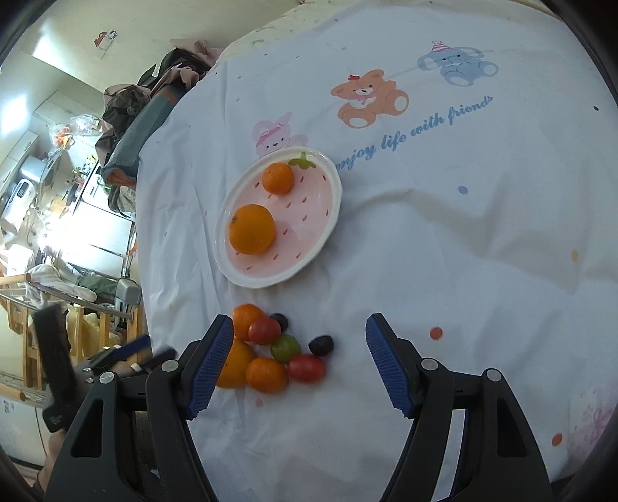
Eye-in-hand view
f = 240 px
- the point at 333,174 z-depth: 25.5cm
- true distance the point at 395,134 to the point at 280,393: 32.0cm
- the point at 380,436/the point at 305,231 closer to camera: the point at 380,436
